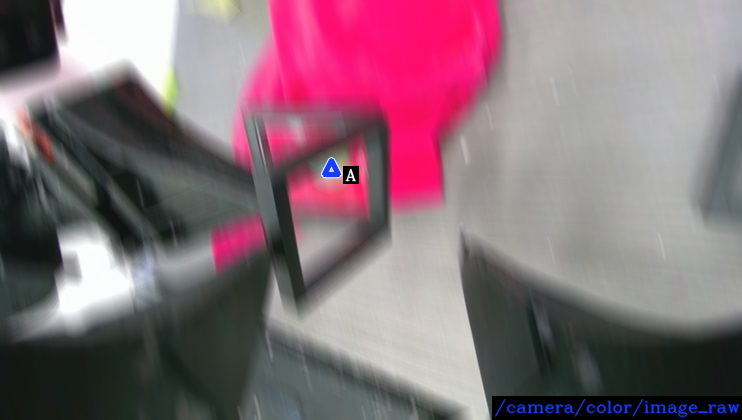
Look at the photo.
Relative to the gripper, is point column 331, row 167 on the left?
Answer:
yes
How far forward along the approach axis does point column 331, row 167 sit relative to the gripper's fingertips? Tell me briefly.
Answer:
Around 35 millimeters to go.
